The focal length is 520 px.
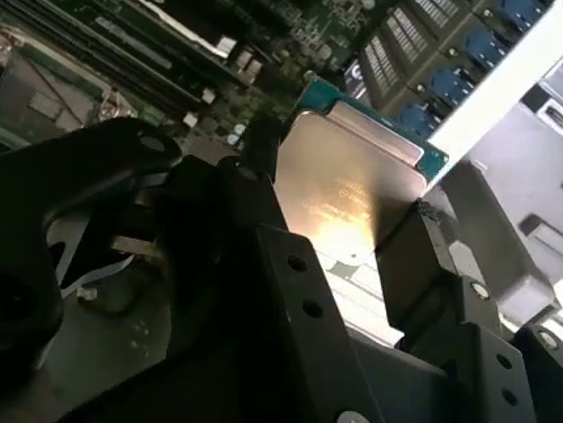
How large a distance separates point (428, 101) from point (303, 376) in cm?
18.1

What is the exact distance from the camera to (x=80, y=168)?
9.1 centimetres

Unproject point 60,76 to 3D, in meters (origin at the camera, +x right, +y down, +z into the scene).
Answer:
(-0.141, -0.087, 0.341)

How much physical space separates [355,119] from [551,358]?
7.1cm

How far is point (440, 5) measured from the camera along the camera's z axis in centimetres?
24.0

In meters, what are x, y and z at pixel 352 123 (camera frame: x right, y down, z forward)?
(0.018, -0.023, 0.131)

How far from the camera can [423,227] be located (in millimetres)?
137

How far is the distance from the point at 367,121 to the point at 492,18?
0.363ft

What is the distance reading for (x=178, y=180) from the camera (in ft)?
0.363

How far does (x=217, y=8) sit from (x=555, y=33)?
206mm

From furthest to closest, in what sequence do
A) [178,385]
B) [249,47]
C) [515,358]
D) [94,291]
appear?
[94,291], [249,47], [515,358], [178,385]

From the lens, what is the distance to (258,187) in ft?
0.357

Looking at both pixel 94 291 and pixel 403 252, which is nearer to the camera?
pixel 403 252

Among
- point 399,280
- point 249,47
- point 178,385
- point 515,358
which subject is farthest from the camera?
point 249,47

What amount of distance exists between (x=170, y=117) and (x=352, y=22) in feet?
0.443

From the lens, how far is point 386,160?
0.137m

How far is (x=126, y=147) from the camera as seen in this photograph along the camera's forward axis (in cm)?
10.2

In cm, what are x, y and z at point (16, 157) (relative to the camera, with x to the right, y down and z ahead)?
(-4.3, -0.9, 8.7)

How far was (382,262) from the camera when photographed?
149 mm

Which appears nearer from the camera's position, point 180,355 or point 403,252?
point 180,355

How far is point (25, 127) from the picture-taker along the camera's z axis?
361 millimetres

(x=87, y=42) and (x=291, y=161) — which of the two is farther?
(x=87, y=42)

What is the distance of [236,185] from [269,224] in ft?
0.043
